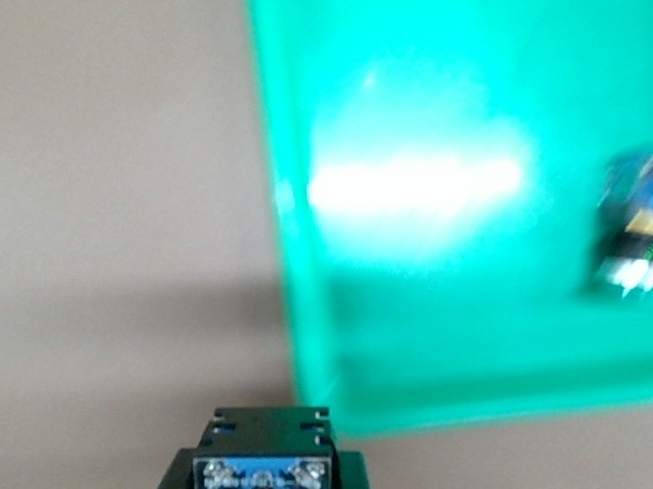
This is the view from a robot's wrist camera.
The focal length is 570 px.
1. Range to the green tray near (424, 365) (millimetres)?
About 324 millimetres from the camera.
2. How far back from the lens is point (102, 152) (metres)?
I'd say 0.326 metres.
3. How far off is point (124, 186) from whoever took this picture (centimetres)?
Estimated at 32.6 centimetres.
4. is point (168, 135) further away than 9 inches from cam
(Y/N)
Y
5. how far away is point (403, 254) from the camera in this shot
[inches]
Its depth is about 12.7 inches.
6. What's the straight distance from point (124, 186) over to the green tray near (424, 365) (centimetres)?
Approximately 20.2 centimetres.
